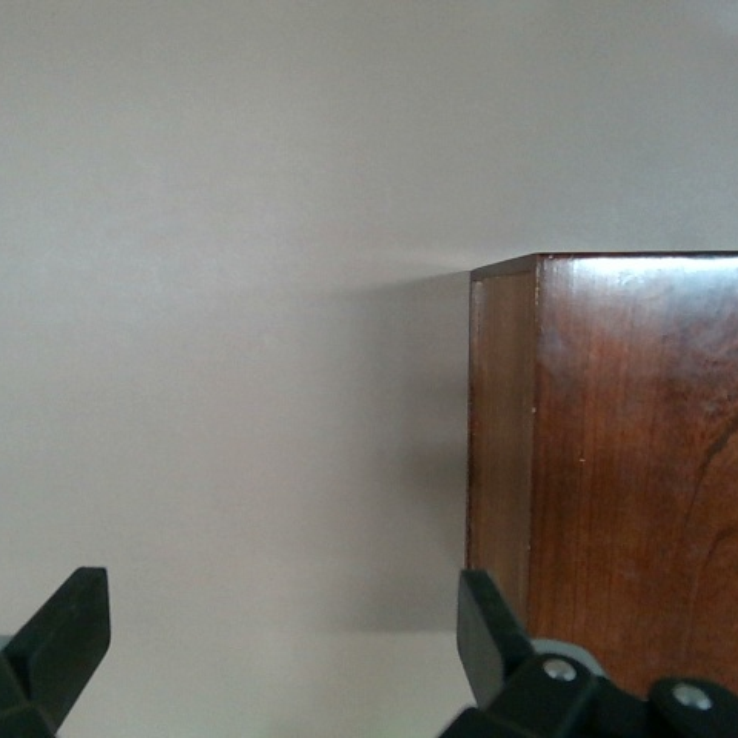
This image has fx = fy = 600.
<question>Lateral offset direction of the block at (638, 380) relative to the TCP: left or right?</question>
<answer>Right.</answer>
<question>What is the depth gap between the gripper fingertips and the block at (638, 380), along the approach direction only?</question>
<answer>Roughly 271 mm.</answer>
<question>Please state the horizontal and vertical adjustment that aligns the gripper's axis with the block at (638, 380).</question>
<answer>Right 242 mm; up 35 mm.</answer>
